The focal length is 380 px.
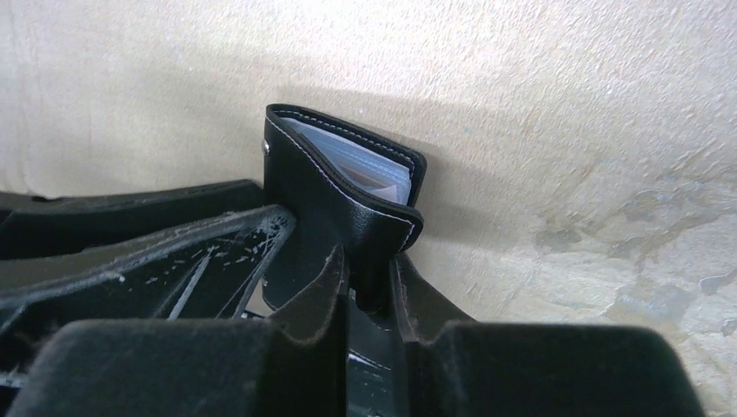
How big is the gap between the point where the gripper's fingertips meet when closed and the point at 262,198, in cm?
6.2

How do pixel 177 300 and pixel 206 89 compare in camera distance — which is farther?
pixel 206 89

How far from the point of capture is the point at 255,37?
148 mm

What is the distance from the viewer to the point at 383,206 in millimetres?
122

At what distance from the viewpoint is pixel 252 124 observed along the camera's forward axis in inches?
6.61

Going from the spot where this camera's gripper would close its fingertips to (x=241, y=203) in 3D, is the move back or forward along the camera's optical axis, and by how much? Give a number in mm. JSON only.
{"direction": "forward", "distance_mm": 22}

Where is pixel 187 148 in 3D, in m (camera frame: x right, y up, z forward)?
(-0.093, 0.033, 0.186)

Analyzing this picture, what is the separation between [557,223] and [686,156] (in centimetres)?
4.5

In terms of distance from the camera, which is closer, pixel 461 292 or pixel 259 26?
pixel 259 26

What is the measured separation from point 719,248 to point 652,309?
0.033 meters

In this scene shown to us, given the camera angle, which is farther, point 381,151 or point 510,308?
point 510,308

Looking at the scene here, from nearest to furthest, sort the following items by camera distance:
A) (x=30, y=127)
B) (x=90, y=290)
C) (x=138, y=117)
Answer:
1. (x=90, y=290)
2. (x=138, y=117)
3. (x=30, y=127)

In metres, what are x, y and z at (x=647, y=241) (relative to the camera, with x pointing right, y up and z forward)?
(0.099, -0.010, 0.136)

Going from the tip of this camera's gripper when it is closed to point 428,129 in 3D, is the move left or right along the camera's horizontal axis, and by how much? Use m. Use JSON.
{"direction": "right", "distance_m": 0.022}

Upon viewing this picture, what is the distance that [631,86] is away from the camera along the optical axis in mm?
116

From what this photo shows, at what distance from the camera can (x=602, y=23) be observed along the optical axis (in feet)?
0.365

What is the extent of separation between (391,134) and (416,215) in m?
0.042

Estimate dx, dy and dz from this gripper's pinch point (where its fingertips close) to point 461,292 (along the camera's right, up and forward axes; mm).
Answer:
(41, -20, 24)

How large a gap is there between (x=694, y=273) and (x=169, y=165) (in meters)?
0.237

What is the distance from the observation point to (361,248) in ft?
0.435

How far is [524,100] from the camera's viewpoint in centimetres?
12.8

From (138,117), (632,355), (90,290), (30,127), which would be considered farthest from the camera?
(30,127)

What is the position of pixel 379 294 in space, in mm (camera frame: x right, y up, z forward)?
(1, -30, 141)

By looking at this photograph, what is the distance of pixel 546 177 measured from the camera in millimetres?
138

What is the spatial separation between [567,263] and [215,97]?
165 millimetres

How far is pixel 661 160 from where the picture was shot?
123 mm
